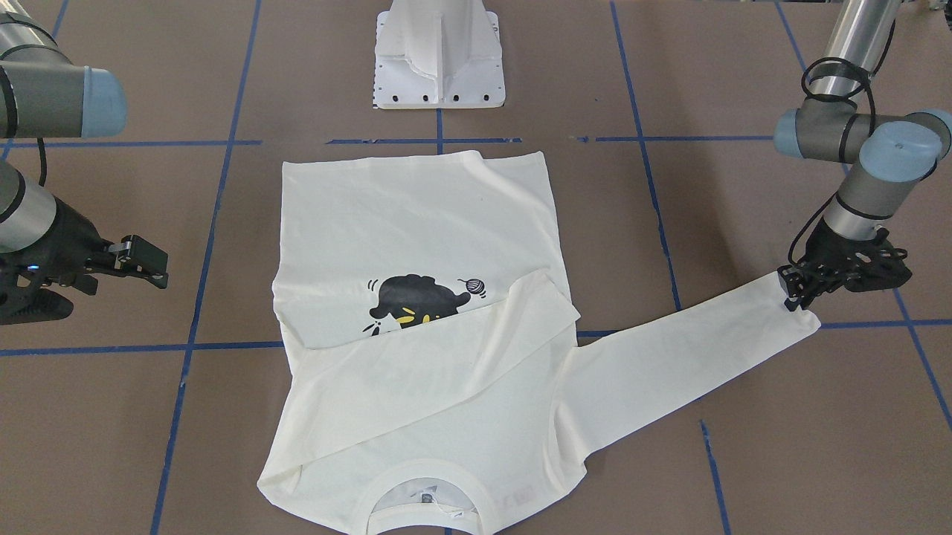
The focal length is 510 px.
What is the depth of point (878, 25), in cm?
76.8
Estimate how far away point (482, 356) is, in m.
0.82
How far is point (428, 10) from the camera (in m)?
0.91
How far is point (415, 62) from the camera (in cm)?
103.8
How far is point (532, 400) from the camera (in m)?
0.80
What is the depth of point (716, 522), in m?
0.73
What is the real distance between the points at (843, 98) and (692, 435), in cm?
56.0
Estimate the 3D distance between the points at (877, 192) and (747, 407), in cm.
36.1
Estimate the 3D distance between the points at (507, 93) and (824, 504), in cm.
88.9
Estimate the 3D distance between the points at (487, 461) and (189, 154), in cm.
77.7
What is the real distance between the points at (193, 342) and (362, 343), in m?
0.27
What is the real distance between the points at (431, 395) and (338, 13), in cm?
86.1
